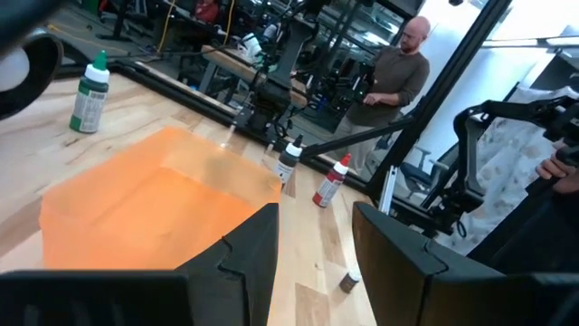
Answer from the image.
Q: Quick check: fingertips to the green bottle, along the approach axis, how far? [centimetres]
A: 33.4
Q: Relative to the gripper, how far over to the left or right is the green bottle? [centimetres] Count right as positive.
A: -29.6
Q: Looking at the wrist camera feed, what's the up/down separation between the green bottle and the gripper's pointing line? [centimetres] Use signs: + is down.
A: -2.1
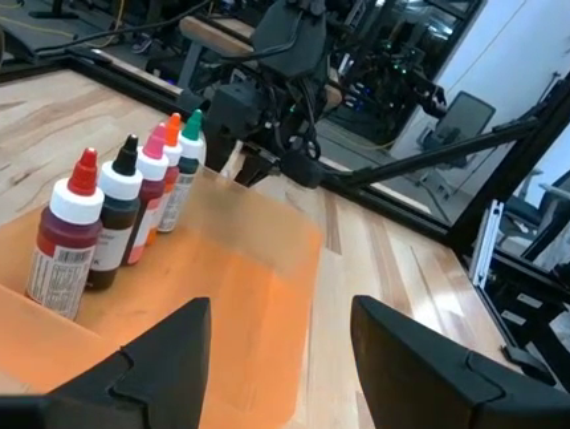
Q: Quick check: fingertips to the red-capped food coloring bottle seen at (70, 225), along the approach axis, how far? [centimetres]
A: 13.2
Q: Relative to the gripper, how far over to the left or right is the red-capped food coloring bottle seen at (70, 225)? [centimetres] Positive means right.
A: -10.8
